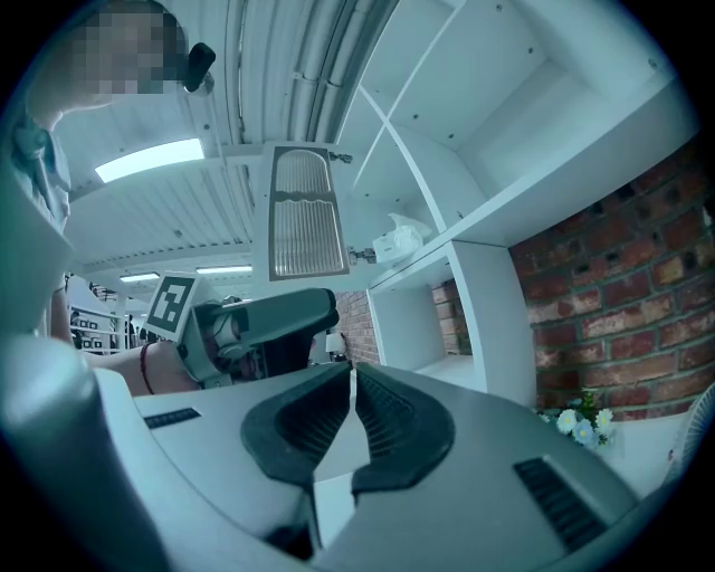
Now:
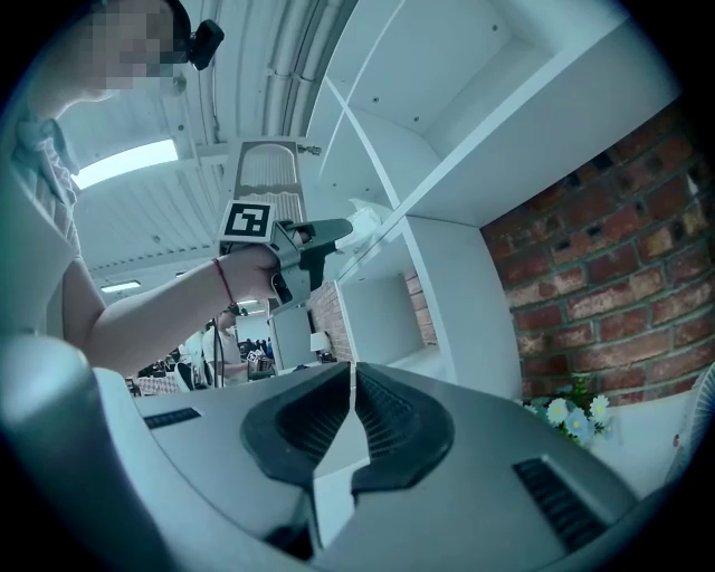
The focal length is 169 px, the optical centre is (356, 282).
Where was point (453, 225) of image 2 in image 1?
[487, 246]
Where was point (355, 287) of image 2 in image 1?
[386, 296]
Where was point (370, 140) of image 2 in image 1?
[415, 160]
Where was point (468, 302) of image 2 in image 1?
[498, 319]
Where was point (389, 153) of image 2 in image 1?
[432, 175]
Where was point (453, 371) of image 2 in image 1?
[483, 380]
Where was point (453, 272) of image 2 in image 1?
[487, 292]
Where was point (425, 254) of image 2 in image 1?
[466, 276]
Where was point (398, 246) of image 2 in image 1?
[437, 264]
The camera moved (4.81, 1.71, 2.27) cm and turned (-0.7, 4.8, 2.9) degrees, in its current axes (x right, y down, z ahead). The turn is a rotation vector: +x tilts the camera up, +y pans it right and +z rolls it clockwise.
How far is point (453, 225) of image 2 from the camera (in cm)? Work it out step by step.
Match in image 1: (487, 246)
Lens distortion: too large to triangulate
Depth by eye: about 25.0 cm
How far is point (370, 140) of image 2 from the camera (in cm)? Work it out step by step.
Match in image 1: (415, 160)
Lens distortion: too large to triangulate
Depth by eye: about 23.6 cm
